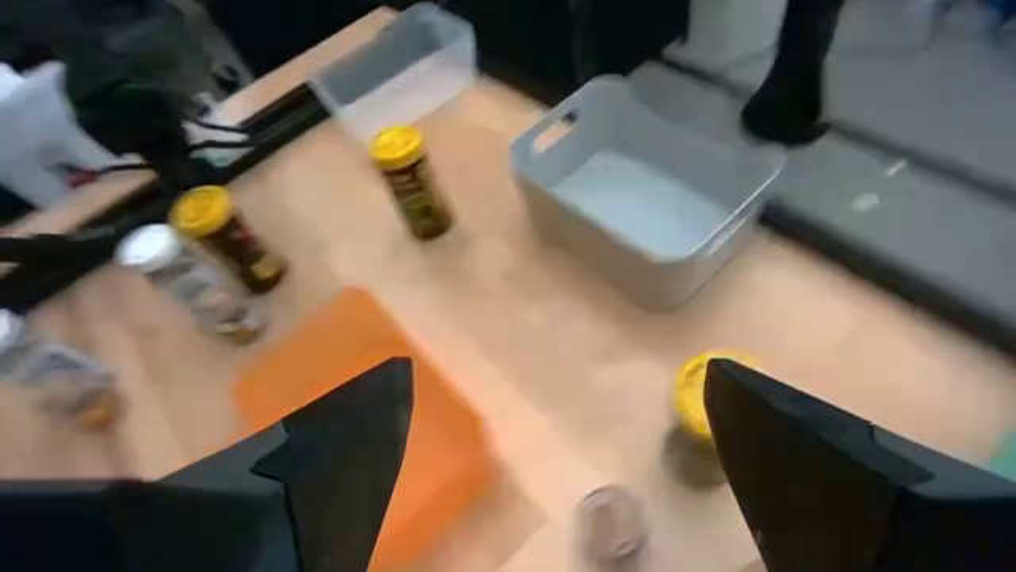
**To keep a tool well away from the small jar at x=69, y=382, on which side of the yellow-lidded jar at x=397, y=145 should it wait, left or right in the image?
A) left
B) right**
B

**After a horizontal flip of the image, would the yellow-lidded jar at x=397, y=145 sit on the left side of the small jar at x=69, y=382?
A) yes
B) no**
A

